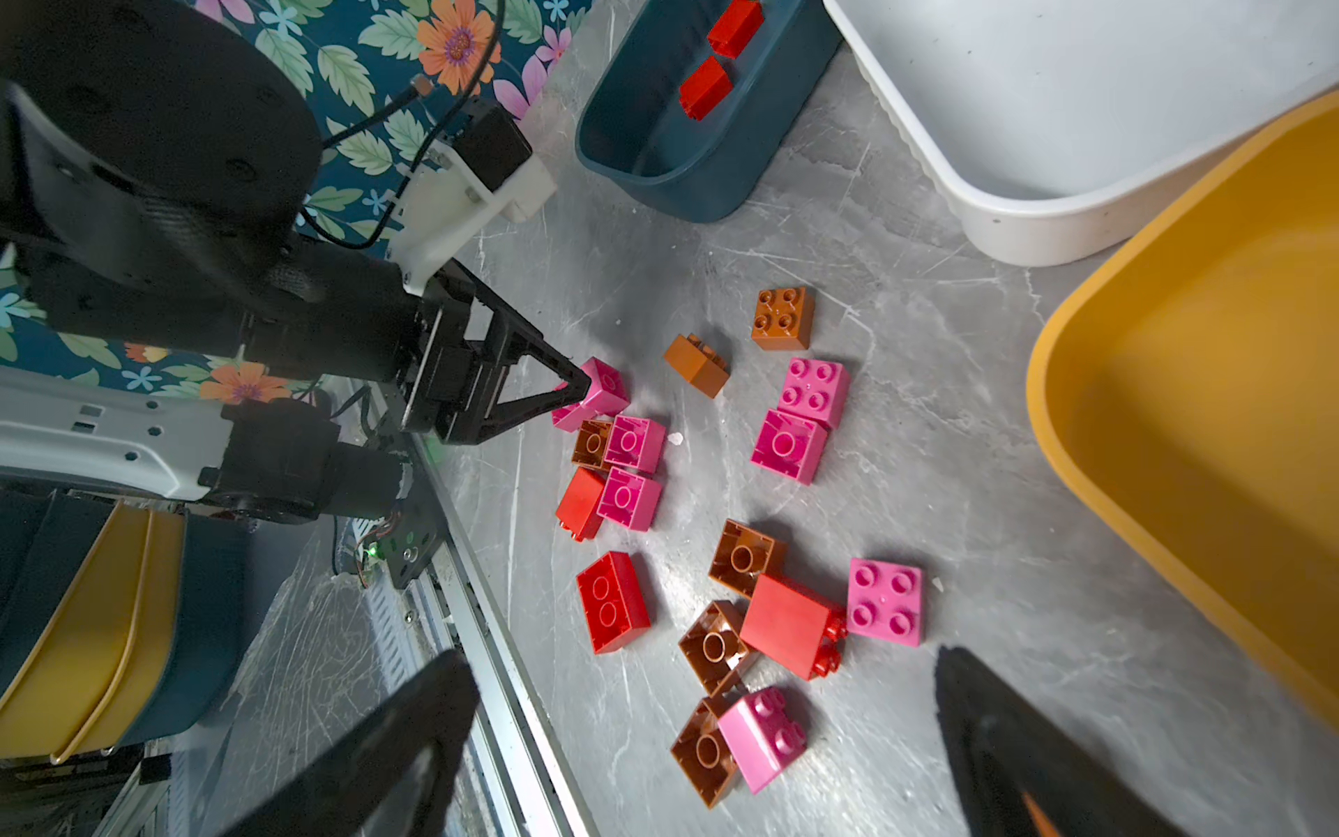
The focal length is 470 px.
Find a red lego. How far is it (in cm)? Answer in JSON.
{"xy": [607, 582], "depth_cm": 29.8}
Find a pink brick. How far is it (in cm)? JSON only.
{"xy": [881, 591], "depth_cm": 21.8}
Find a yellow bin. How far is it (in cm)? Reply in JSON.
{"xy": [1183, 376], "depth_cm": 19.5}
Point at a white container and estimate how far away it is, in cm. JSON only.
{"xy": [1062, 111], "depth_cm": 25.3}
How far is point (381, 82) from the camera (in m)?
0.56
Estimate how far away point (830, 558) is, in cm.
25.1
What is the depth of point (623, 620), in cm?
29.0
